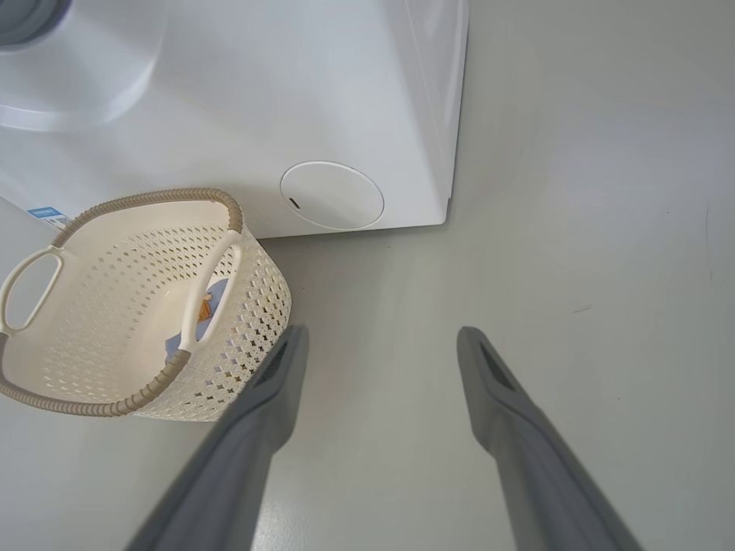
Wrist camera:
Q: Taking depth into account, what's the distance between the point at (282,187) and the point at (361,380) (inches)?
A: 8.6 inches.
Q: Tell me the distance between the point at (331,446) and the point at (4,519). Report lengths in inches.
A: 19.6 inches.
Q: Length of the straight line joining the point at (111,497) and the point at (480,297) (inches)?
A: 18.9 inches.
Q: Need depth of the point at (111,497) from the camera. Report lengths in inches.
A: 17.0 inches.
